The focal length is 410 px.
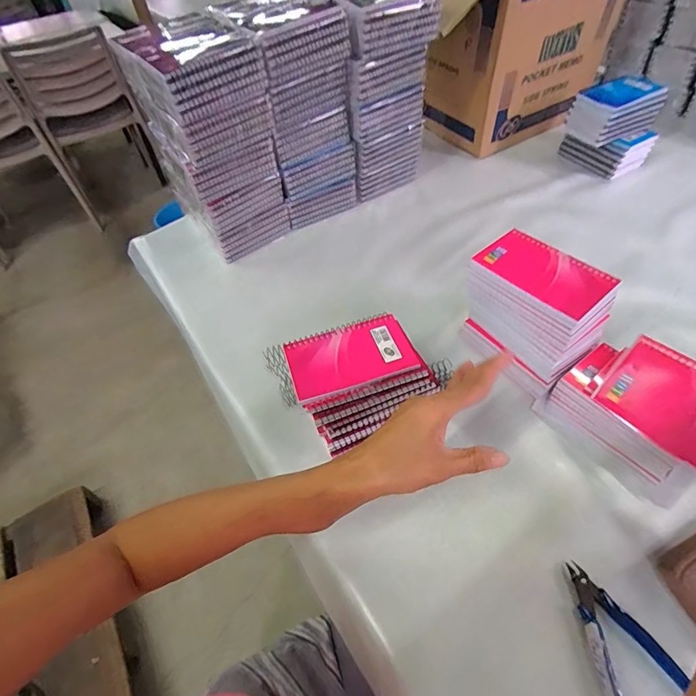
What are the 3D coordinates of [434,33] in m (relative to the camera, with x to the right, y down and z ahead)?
(0.132, -0.484, 0.633)

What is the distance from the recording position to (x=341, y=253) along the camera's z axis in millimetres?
673

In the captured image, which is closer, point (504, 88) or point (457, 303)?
point (457, 303)

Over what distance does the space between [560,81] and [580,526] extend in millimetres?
870

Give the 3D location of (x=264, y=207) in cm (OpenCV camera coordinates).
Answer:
(-14.1, -23.8, 69.0)

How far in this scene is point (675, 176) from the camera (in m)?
0.78

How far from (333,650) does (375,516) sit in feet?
0.56

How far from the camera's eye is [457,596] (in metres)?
0.37

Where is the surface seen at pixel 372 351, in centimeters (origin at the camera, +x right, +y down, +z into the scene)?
(2.6, 0.4, 43.9)

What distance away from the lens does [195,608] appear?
3.831 feet

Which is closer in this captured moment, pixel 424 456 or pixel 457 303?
pixel 424 456

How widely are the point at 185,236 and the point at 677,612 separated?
2.738 ft

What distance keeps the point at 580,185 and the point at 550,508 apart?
0.65 metres

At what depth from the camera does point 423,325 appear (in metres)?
0.58

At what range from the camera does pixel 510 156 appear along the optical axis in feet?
2.78

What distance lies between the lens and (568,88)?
0.87m

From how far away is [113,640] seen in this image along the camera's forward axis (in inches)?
39.23

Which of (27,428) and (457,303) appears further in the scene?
(27,428)

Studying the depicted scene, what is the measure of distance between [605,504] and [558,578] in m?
0.10

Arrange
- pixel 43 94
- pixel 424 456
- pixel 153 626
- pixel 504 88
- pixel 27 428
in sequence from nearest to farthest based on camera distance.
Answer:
pixel 424 456 < pixel 504 88 < pixel 153 626 < pixel 27 428 < pixel 43 94

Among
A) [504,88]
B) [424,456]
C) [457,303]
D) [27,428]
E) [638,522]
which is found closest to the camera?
[424,456]

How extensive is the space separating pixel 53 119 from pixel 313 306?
251.2 cm

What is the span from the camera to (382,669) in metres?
0.34
